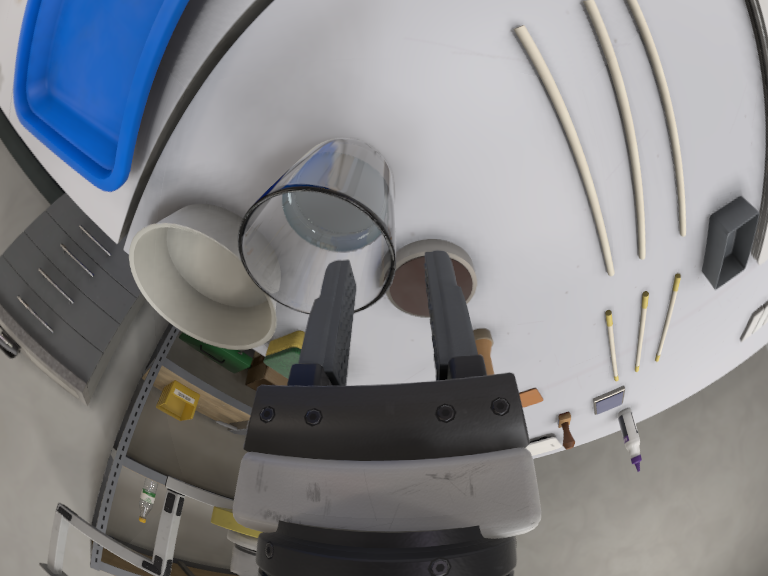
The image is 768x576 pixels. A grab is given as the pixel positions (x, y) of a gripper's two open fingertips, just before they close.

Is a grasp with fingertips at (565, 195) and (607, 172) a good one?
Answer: Yes

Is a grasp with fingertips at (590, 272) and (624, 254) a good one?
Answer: No

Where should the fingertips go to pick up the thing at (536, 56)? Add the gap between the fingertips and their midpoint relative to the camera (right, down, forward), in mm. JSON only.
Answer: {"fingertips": [[569, 183], [599, 167]], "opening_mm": 30, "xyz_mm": [153, -85, 176]}

